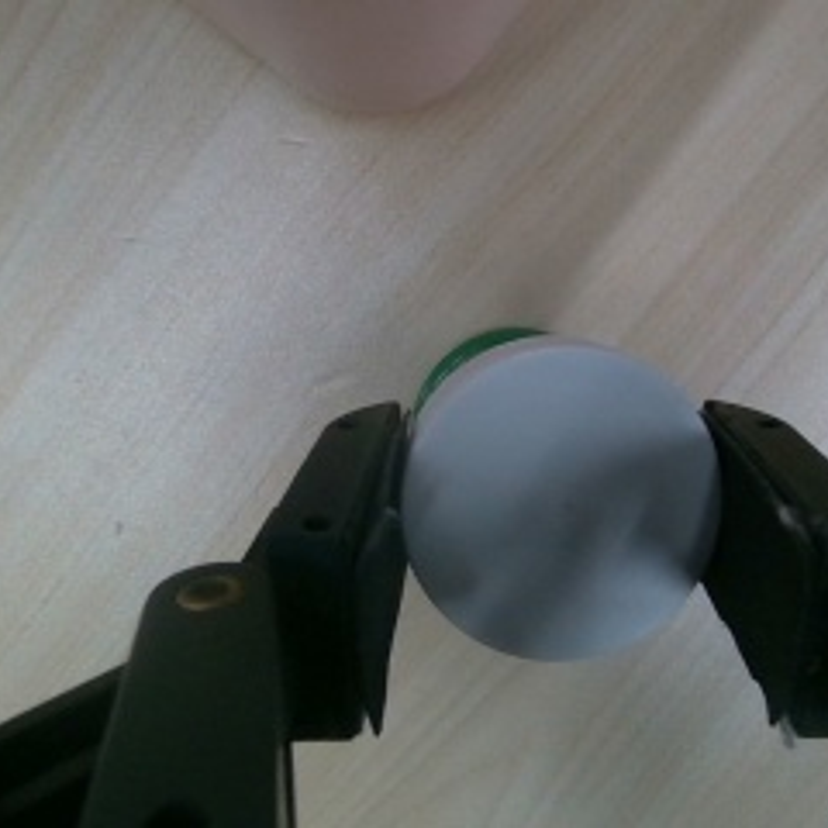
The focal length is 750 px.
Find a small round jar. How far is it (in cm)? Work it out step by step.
Location: (560, 501)
Edges: (519, 657), (593, 345)
Size in the image = sqrt((593 - 519)^2 + (657 - 345)^2) = 321 px
True size ≈ 3.9 cm
Depth = focal length * true size / size in the image = 750 * 3.9 / 321 = 9.1 cm
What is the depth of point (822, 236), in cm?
14.6
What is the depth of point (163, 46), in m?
0.128
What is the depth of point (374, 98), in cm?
13.3
